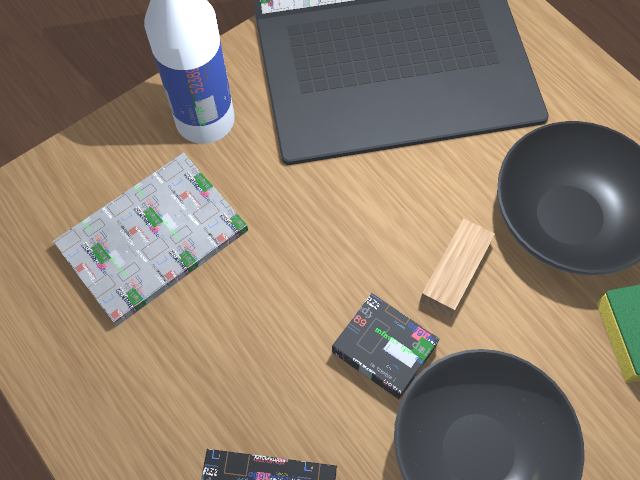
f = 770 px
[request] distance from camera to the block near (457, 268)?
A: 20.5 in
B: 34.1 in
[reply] B
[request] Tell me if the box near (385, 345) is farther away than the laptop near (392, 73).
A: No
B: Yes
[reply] A
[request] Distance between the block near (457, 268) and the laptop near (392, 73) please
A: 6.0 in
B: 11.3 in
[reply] B
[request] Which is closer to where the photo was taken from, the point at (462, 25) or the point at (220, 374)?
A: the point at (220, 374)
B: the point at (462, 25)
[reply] A
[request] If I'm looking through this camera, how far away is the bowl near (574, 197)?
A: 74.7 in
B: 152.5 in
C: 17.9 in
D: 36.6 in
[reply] D
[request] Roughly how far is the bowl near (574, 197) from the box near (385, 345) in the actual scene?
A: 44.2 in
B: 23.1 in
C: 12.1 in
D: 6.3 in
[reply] C
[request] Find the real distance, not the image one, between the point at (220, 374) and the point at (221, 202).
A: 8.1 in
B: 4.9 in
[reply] A
